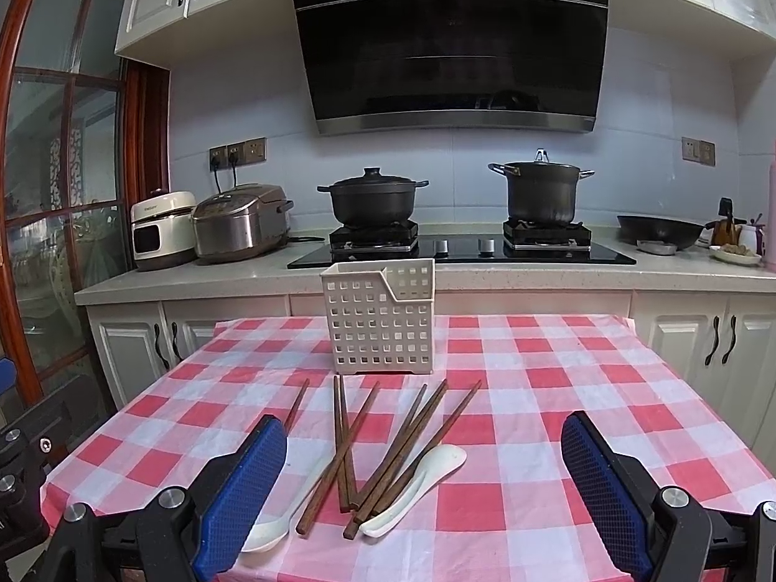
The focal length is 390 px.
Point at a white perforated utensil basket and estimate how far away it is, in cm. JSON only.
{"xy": [379, 304], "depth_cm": 49.7}
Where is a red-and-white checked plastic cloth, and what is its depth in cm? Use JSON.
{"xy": [500, 551], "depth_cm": 24.5}
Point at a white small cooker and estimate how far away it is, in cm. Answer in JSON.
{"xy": [161, 220], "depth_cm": 96.6}
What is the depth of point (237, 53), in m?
1.095
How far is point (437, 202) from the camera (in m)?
1.269
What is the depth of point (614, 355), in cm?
55.5
